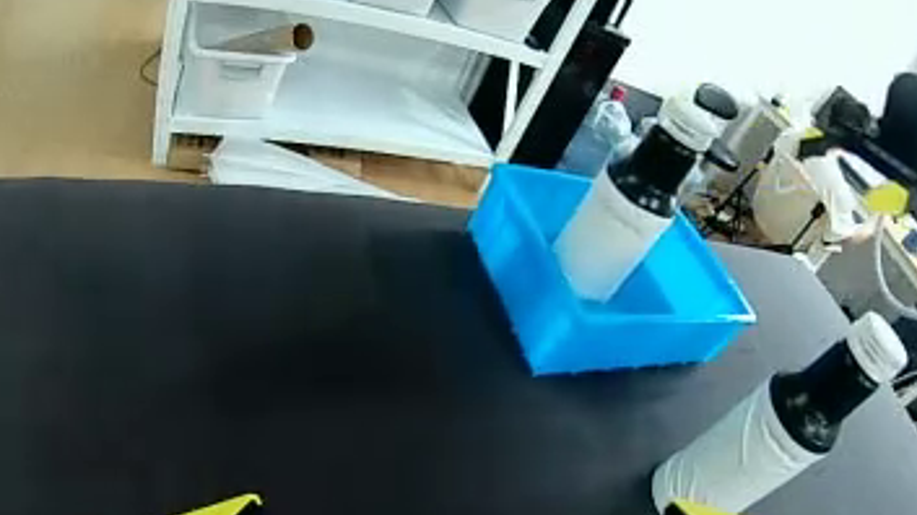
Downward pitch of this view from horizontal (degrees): 37°
